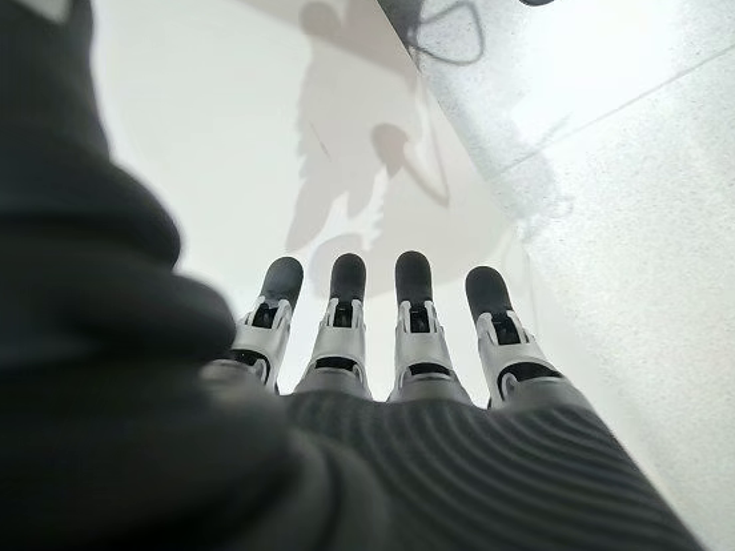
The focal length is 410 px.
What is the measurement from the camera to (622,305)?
2.059ft

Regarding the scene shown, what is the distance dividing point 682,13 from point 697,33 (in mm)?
28

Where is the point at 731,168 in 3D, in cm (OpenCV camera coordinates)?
(43.7, -13.1, 51.8)

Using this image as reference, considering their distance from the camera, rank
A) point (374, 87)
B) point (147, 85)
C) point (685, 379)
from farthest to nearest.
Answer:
point (685, 379), point (374, 87), point (147, 85)

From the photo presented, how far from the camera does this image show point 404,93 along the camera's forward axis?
0.410m

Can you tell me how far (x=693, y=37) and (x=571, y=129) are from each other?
145mm

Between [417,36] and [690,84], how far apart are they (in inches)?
12.78

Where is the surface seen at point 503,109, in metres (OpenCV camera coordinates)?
(0.182, -0.223, 0.552)

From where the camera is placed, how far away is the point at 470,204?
1.445 ft

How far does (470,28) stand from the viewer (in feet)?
1.701

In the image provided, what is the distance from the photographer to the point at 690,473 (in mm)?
717

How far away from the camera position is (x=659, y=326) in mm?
627

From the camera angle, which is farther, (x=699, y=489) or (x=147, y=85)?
(x=699, y=489)

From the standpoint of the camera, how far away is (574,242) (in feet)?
1.991

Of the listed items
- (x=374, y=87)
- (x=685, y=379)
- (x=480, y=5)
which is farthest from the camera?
(x=685, y=379)

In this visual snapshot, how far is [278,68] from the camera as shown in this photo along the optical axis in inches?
8.61

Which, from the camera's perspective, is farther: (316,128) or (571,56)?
(571,56)

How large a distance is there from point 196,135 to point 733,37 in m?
0.597

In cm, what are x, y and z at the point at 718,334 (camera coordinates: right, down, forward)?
(48.2, 7.8, 61.0)

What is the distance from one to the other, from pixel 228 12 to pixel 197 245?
0.141 m

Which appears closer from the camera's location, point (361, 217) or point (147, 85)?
point (147, 85)

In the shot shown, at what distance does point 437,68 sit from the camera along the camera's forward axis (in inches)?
21.62

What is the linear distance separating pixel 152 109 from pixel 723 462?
89.7 cm
